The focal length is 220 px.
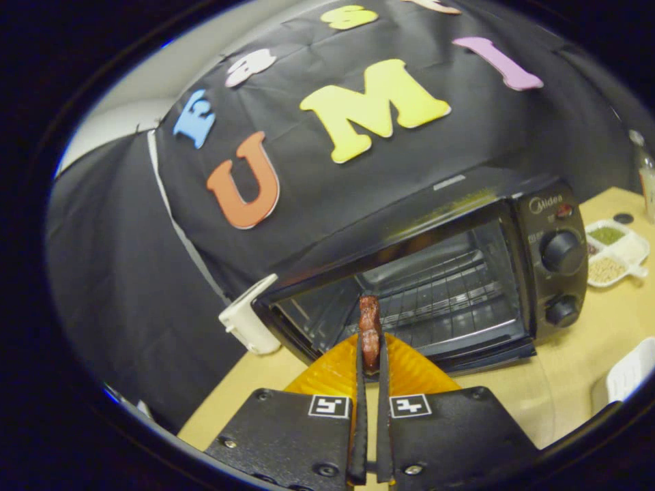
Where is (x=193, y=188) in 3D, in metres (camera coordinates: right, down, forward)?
(-0.586, -0.276, 0.799)

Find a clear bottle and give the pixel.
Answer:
(651, 185)

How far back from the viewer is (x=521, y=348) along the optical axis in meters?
0.139

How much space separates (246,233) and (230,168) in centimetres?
27.6

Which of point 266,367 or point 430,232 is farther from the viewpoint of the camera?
point 266,367

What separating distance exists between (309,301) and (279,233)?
0.445m

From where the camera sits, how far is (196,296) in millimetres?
803

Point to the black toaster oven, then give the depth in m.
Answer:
(548, 205), 0.092 m

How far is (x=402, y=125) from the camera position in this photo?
18.11 inches

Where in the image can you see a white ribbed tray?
(633, 367)

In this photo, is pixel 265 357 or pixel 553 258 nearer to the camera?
pixel 553 258

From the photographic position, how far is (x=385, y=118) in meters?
0.471

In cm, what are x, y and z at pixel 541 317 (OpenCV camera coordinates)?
(19.3, 7.7, 12.4)

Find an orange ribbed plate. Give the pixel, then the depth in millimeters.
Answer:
[409, 371], 85 millimeters

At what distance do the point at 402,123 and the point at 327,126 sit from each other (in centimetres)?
20.3

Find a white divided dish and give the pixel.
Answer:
(617,248)

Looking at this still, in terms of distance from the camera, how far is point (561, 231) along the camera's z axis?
9.2 centimetres

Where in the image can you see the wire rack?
(442, 294)

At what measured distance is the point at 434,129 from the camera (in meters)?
0.429

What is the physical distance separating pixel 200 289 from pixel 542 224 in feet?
3.394

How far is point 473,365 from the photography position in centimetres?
16.9

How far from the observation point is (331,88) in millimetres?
502

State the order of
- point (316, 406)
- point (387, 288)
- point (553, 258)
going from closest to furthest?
point (316, 406) < point (553, 258) < point (387, 288)
